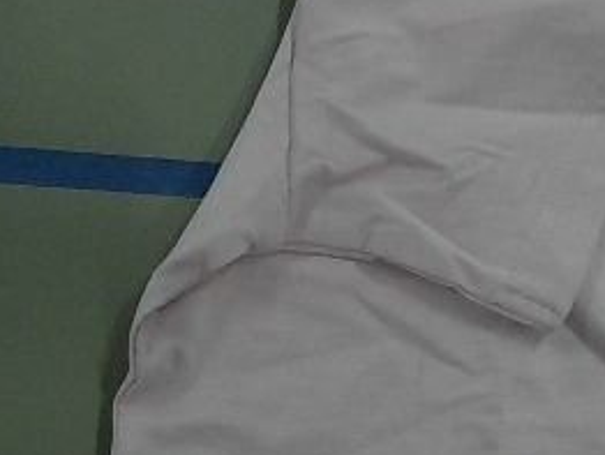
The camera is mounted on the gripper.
**distance from camera to the spot at pixel (347, 220)?**
11.5 in

**What's the camera's distance to the spot at pixel (585, 421)?**
11.5 in

**Can you tell how far the spot at pixel (102, 359) is from the camera?**
11.1 in

**How much distance separates the camera from the spot at pixel (497, 312)?**
11.7 in

**Give me the range from the camera to the spot at pixel (218, 118).**
11.6 in

**Does the spot at pixel (75, 430) sit beyond the 9 in mark from the camera?**
Yes

**distance camera the spot at pixel (527, 423)**
11.5 in

**Estimate how far the spot at pixel (585, 421) lies from the spot at pixel (218, 118) in the physical scene.**
5.1 in

